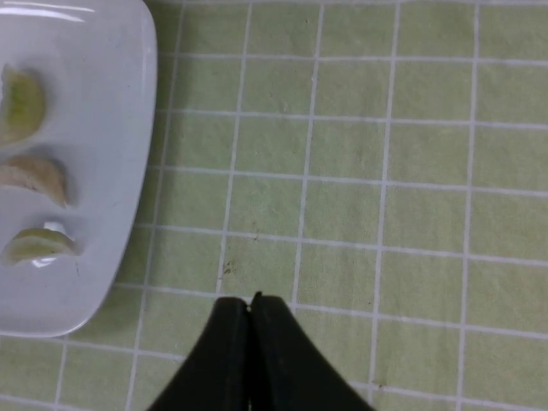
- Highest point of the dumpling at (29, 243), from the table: 1.6 cm
